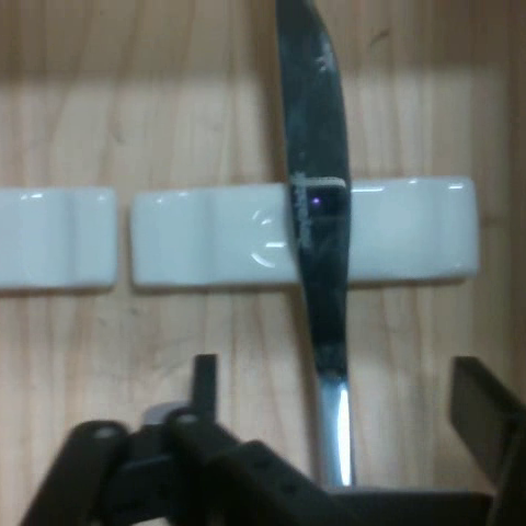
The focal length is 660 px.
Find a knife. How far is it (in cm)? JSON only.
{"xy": [317, 219], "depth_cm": 21.2}
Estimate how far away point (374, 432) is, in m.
0.23
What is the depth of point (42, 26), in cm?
22.3
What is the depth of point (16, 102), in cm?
22.4
